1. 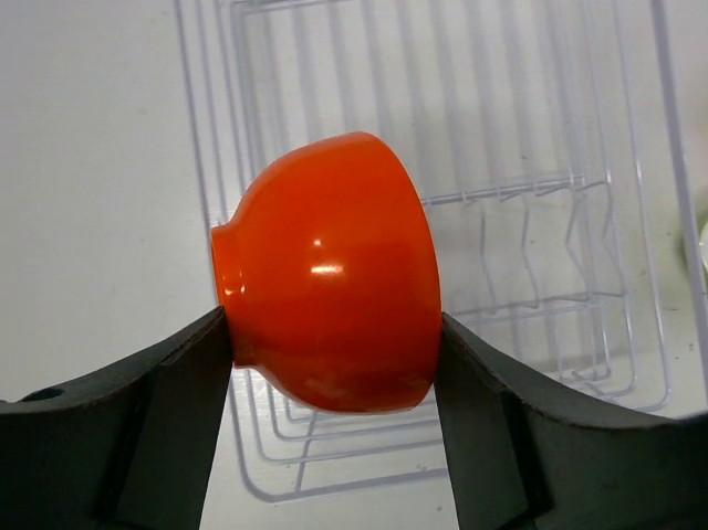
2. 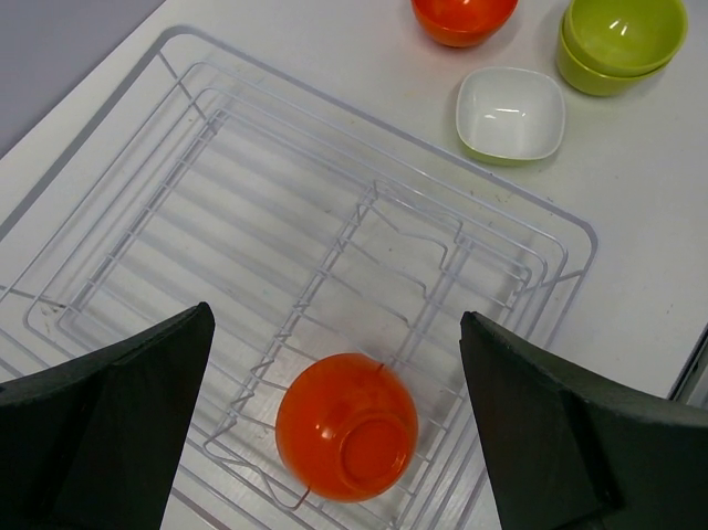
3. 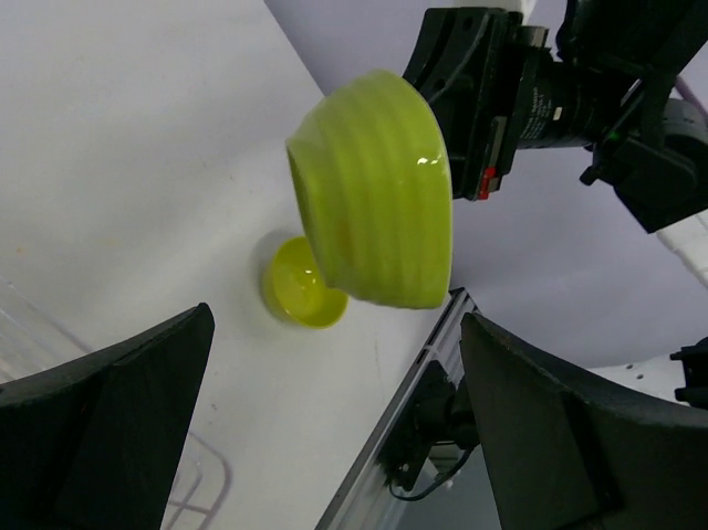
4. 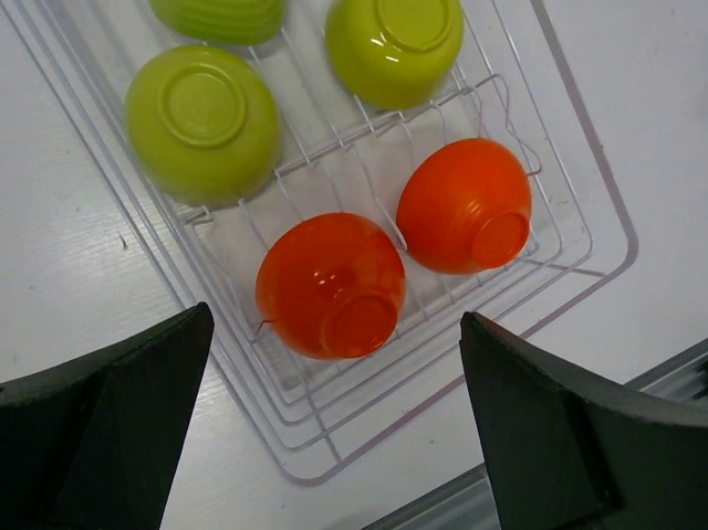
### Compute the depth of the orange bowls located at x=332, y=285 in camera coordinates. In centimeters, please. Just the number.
27.1

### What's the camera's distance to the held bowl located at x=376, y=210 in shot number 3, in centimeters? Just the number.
15.8

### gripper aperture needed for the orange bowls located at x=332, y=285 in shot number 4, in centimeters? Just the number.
10.1

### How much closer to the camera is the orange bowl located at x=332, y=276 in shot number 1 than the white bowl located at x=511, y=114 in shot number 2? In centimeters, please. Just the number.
33.3

